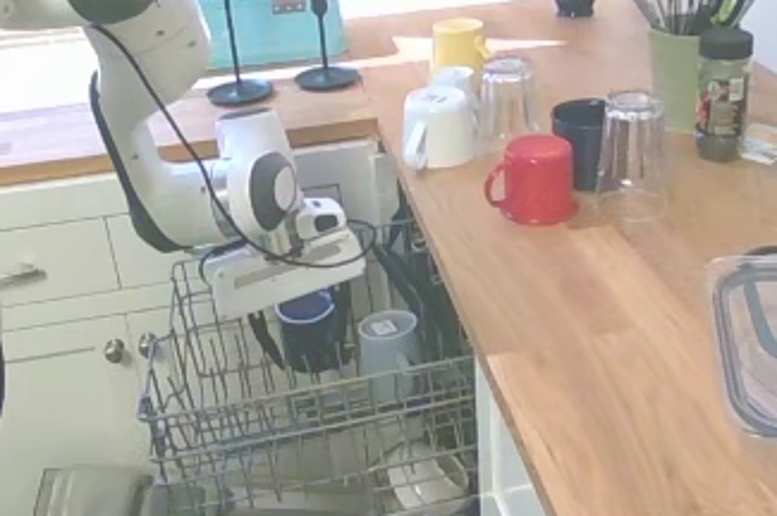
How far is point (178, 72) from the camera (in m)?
0.897
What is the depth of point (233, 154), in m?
1.068
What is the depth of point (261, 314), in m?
1.207
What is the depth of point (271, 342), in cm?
122.1
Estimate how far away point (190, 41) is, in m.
0.889
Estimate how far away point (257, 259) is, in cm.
117.9
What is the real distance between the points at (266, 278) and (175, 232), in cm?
17.0
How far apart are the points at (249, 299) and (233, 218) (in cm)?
18.3
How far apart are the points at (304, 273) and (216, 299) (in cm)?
11.5
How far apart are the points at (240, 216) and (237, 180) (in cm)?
4.0
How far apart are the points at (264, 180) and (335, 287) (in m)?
0.245
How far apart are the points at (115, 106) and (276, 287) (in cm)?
36.1
